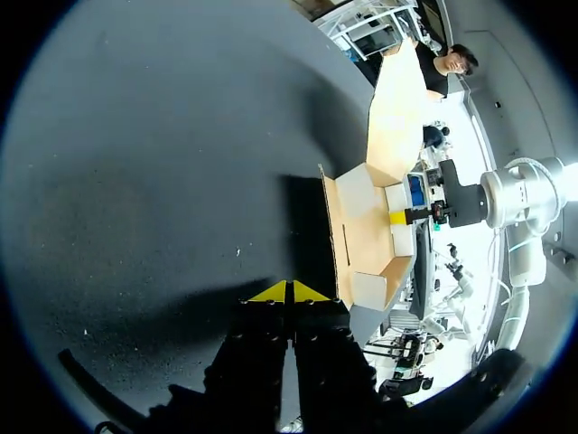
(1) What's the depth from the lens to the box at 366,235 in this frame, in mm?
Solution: 226 millimetres
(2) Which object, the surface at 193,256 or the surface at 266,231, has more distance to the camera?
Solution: The surface at 266,231
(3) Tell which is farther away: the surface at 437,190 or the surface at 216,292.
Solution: The surface at 437,190
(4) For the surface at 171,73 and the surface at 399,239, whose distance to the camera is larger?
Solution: The surface at 399,239
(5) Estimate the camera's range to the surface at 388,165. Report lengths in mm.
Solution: 218 millimetres
